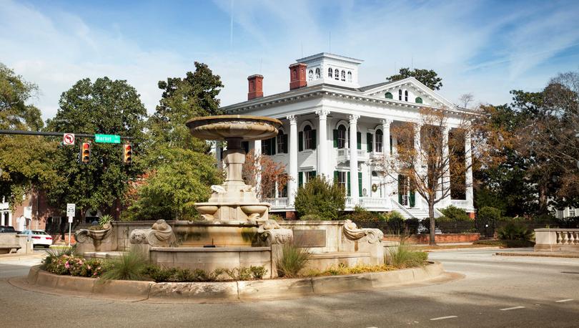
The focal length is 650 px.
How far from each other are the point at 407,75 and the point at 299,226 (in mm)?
62757

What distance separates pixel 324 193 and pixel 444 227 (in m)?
10.2

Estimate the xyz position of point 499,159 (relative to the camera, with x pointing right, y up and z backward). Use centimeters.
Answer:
(1481, 33, -4556)

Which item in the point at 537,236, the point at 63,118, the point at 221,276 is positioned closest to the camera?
the point at 221,276

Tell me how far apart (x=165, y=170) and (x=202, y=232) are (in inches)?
1085

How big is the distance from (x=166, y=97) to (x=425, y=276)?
4877 centimetres

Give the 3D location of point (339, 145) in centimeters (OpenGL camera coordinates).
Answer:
(432, 165, -5612)

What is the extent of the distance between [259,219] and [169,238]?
2968mm

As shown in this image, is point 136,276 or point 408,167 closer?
point 136,276

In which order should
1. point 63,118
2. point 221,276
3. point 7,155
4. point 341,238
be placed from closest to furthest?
point 221,276
point 341,238
point 7,155
point 63,118

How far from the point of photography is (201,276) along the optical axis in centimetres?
1230

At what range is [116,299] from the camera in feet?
38.9

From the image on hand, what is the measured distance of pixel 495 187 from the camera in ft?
215

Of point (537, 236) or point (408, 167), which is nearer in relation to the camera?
point (537, 236)

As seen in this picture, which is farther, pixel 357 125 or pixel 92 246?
pixel 357 125

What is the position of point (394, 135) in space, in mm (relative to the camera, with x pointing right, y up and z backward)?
(8107, 2186, -49969)

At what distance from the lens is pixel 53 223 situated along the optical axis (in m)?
67.6

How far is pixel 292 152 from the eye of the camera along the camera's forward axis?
53.7 meters

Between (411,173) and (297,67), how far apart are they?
18.4m

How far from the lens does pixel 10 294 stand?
1293cm

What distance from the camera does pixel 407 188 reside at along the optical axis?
47219mm

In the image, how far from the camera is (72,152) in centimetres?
5400

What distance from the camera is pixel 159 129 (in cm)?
4762
